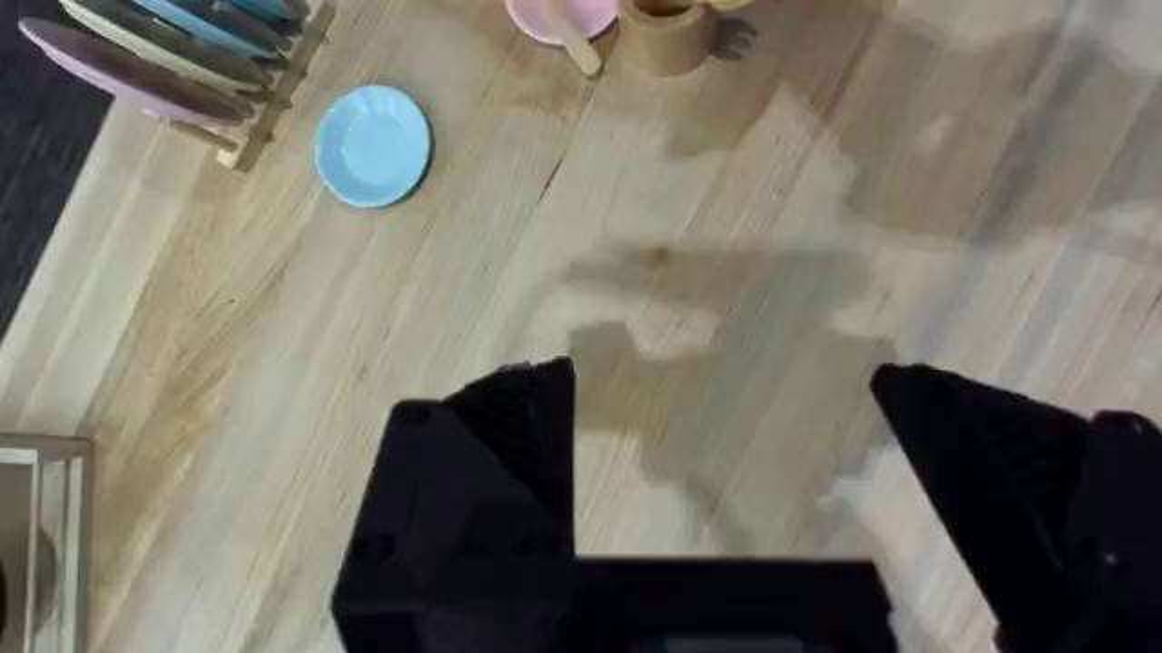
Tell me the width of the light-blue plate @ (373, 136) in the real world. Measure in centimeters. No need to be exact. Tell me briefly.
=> The estimated width of the light-blue plate @ (373, 136) is 8 centimeters.
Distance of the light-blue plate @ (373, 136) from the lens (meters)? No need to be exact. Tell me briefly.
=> The light-blue plate @ (373, 136) sits 0.43 meters from the camera.
